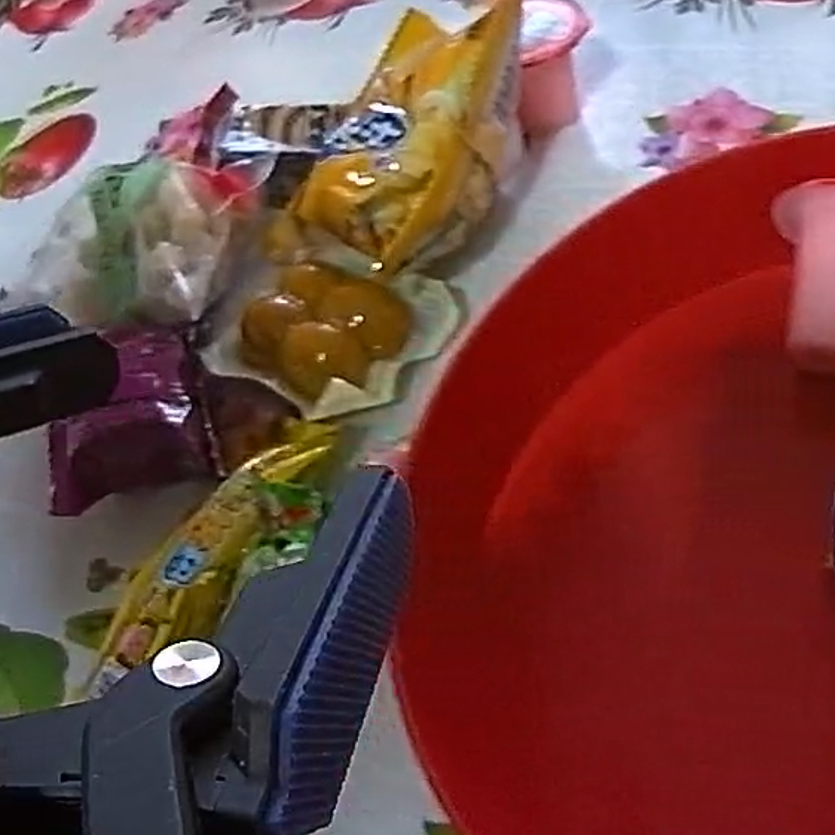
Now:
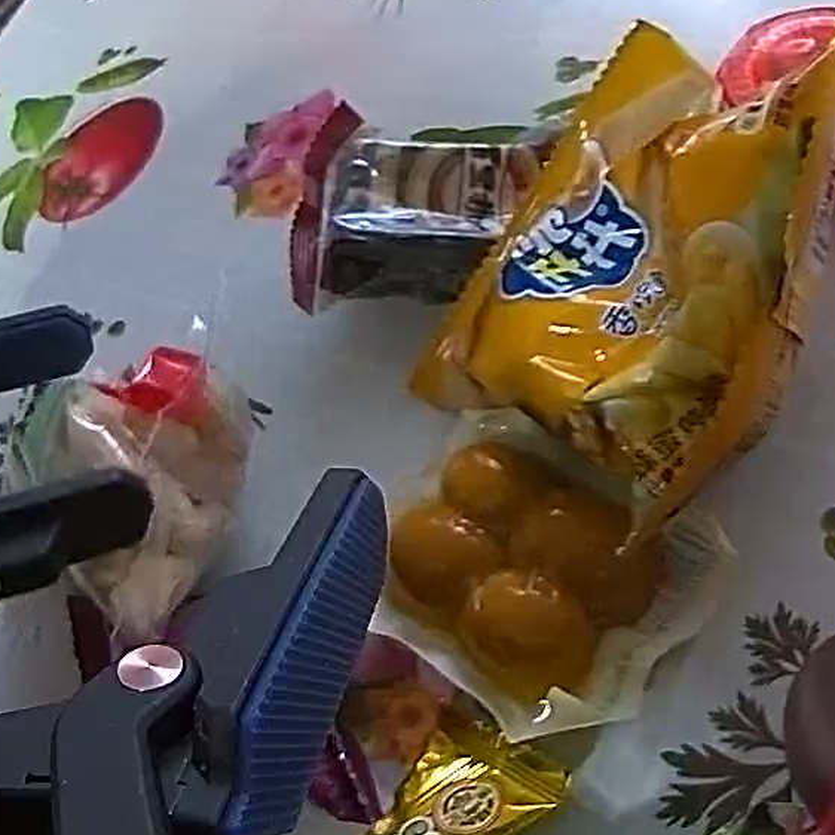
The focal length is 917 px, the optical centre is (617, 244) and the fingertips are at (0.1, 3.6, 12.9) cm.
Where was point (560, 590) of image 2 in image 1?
[344, 330]
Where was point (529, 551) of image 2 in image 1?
[328, 312]
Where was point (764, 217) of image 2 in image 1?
[460, 86]
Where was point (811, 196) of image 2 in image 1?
[492, 76]
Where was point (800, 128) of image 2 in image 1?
[486, 41]
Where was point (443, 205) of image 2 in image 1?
[292, 140]
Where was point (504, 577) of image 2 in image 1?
[310, 323]
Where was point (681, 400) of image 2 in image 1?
[413, 197]
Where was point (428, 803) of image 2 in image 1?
[254, 458]
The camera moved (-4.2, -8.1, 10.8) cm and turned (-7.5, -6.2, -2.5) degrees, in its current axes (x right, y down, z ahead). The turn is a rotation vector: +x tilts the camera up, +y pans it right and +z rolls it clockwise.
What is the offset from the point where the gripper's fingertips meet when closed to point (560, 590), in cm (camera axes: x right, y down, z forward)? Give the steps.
Match in image 1: (344, 330)
Lens distortion: significant, but it mostly cancels in the depth
With the camera's turn undone = (344, 330) rotated by (7.5, 6.2, 2.5) degrees = (449, 199)
Disparity in y = 199 − 590 = -391 px
Pixels from centre = 199 − 244 = -45 px
Depth = (focal length × move down − pixels from centre × move ahead) / disparity = (917 × (-8.1) − (-45) × 10.8) / (-391) = (-7427.7 − (-486)) / (-391) = -6941.7 / (-391) = 17.8 cm
Right of the camera ≈ -1.2 cm
Down from the camera ≈ 7.0 cm
Offset = (right, down, depth) − fingertips = (-1.2, 7.0, 17.8) − (0.1, 3.6, 12.9) = (-1.3, 3.4, 4.9) cm
Between the fingers? no
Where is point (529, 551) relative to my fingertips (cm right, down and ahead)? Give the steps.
Match in image 1: (328, 312)
Lens distortion: small
With the camera's turn undone = (328, 312) rotated by (7.5, 6.2, 2.5) degrees = (434, 181)
Disparity in y = 181 − 551 = -370 px
Pixels from centre = 181 − 244 = -63 px
Depth = (focal length × move down − pixels from centre × move ahead) / disparity = (917 × (-8.1) − (-63) × 10.8) / (-370) = (-7427.7 − (-680.4)) / (-370) = -6747.3 / (-370) = 18.2 cm
Right of the camera ≈ -1.8 cm
Down from the camera ≈ 6.4 cm
Offset = (right, down, depth) − fingertips = (-1.8, 6.4, 18.2) − (0.1, 3.6, 12.9) = (-1.9, 2.8, 5.3) cm
Between the fingers? no
